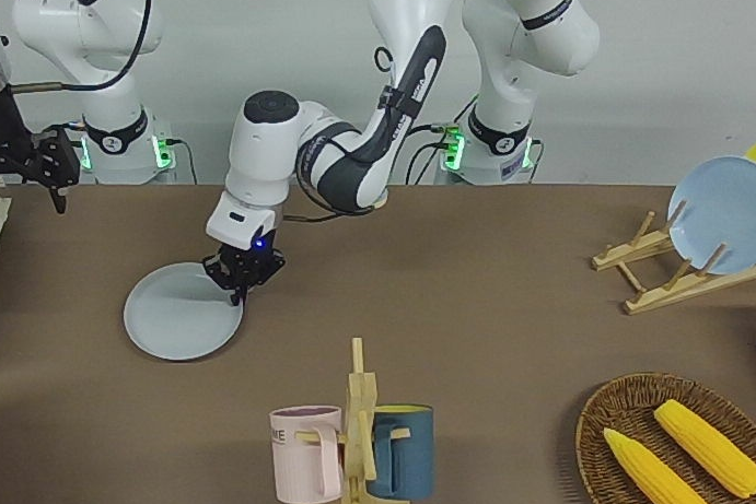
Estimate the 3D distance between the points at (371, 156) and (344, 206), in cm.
7.5
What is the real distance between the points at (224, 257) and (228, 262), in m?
0.014
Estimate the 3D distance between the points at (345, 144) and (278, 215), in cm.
13.9
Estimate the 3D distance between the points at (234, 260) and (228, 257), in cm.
1.4
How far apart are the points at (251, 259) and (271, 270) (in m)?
0.046
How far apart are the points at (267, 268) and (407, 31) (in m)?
0.406
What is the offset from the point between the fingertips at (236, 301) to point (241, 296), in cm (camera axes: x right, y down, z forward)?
0.9, -0.7, -1.9
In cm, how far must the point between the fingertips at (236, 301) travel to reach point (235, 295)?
2.3
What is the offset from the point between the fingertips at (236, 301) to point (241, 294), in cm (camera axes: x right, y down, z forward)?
1.0, -1.0, -2.3
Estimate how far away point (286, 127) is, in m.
0.834
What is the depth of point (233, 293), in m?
1.064
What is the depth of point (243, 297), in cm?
107.5
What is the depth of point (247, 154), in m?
0.851
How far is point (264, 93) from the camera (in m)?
0.853
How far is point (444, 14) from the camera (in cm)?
84.9
